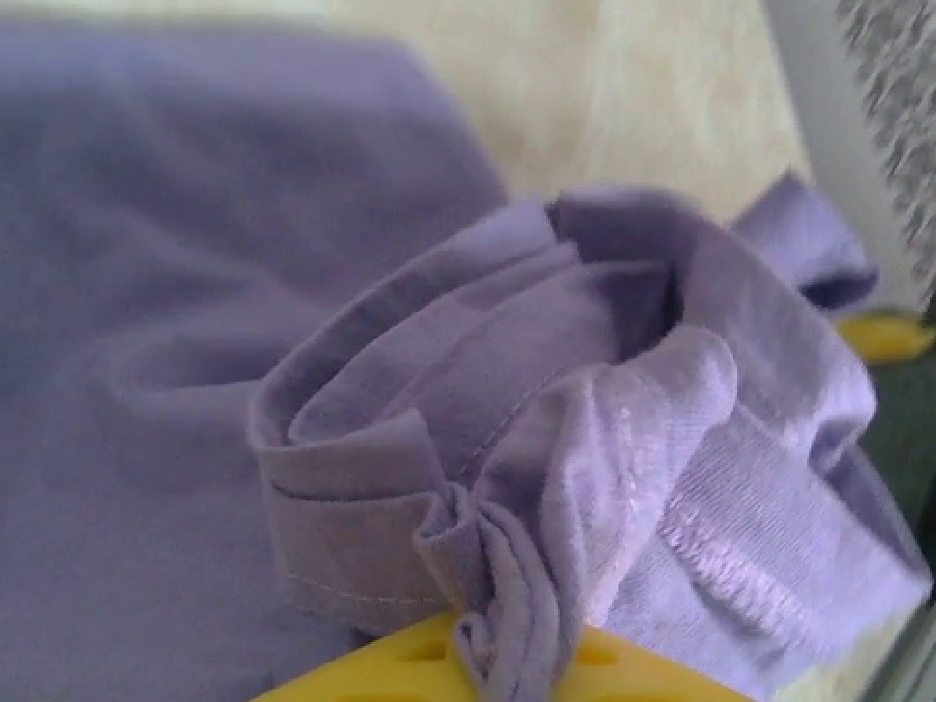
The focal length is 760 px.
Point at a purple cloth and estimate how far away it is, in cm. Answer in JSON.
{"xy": [583, 417], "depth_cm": 8.5}
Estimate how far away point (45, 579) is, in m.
0.169
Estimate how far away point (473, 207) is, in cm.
28.8
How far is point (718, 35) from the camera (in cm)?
54.9
